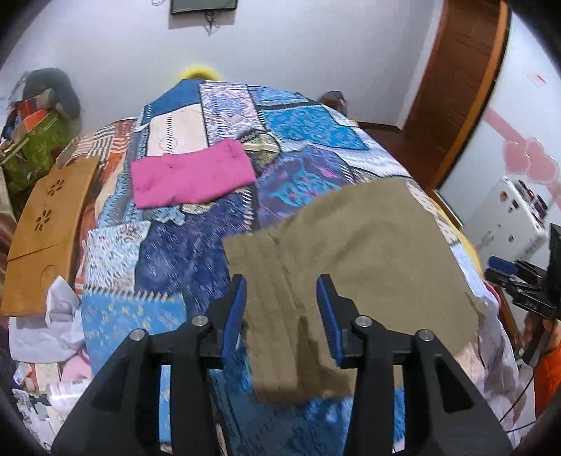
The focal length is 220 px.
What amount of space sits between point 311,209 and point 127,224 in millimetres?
303

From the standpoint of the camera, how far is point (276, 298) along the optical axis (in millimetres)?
193

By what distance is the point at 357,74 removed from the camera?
1456 millimetres

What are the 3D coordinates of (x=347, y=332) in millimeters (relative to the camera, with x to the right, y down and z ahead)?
(24, 40, 70)

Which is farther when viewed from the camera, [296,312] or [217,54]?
[217,54]

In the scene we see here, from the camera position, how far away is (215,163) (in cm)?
45.4

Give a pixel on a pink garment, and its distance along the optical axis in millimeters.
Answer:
[191, 174], 430 millimeters

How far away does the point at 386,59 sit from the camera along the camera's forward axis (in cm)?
136.8

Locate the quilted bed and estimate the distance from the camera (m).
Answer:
(175, 252), 0.295 m

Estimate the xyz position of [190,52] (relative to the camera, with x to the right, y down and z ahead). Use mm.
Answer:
(-574, -1097, 938)

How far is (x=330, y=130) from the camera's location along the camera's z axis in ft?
1.84

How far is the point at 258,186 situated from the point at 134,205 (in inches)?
10.00

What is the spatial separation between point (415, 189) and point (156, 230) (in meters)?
0.56

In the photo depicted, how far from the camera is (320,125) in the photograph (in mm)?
570

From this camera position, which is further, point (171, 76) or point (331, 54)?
point (331, 54)

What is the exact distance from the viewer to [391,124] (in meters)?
2.10

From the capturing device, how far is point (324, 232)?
0.830 ft

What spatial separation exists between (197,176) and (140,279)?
0.26 metres
